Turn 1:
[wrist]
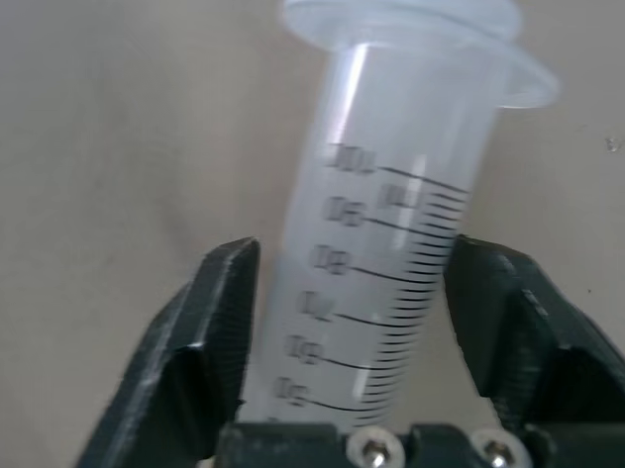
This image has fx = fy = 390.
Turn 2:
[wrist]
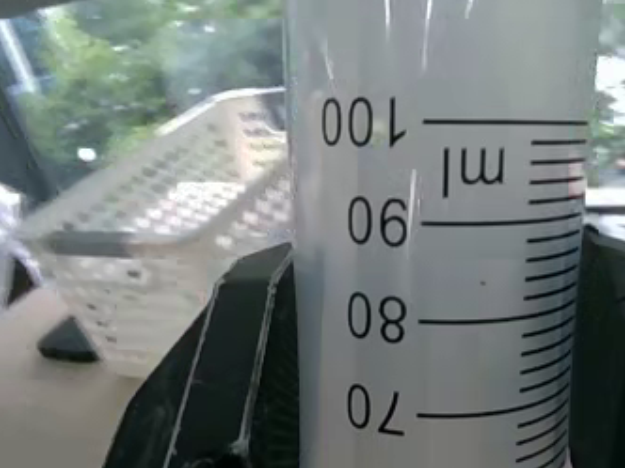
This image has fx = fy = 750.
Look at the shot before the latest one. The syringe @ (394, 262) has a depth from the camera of 8.1 centimeters.
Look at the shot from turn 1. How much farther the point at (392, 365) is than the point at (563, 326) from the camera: 2.6 centimeters.
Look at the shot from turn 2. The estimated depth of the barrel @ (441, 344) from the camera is 7.8 centimeters.
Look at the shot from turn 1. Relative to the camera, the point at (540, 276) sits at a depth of 7.1 centimeters.
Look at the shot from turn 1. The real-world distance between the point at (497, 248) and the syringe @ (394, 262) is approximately 2.1 centimeters.
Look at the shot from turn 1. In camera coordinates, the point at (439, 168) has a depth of 8.2 centimeters.
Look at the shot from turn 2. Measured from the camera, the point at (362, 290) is 7.9 centimeters away.
